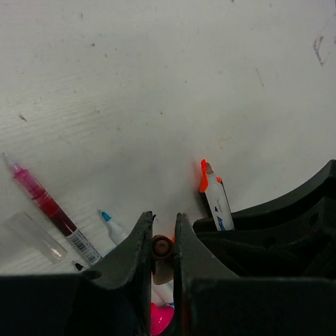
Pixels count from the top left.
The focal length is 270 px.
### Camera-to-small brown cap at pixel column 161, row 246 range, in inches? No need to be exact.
The small brown cap at pixel column 161, row 246 sits about 4 in away.

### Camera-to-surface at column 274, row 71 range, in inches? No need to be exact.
The surface at column 274, row 71 sits about 13 in away.

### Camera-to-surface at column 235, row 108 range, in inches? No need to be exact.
The surface at column 235, row 108 sits about 12 in away.

